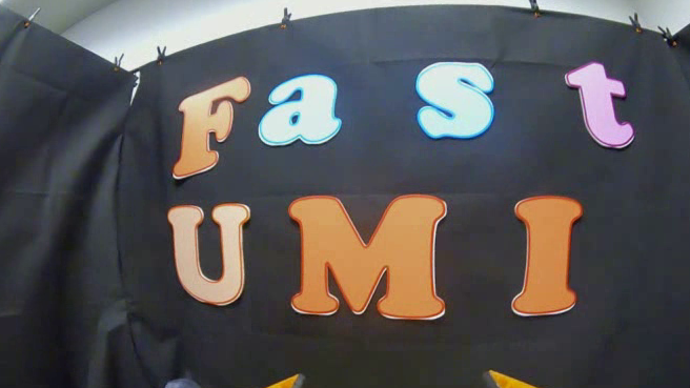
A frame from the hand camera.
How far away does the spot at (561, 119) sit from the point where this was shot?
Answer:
It's roughly 725 mm from the lens.
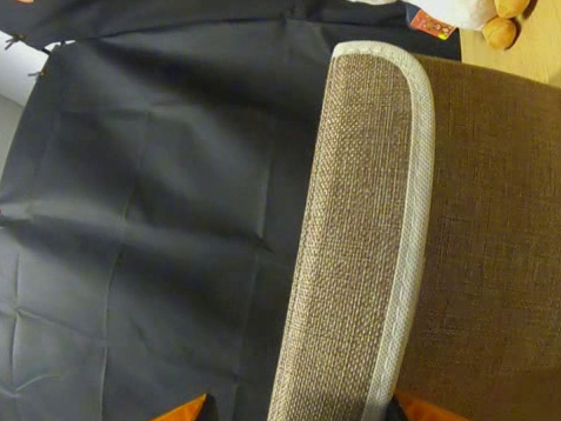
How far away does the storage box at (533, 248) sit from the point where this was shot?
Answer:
It's roughly 141 mm from the lens.
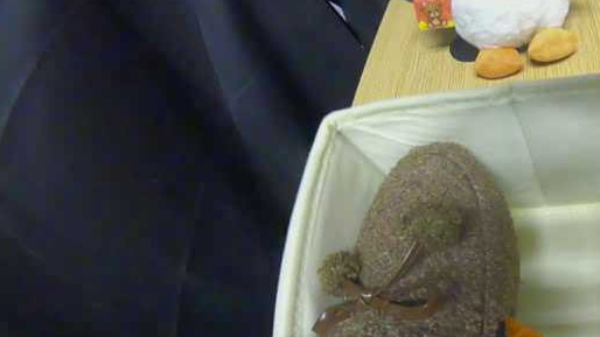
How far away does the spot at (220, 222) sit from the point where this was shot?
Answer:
It's roughly 709 mm from the lens.
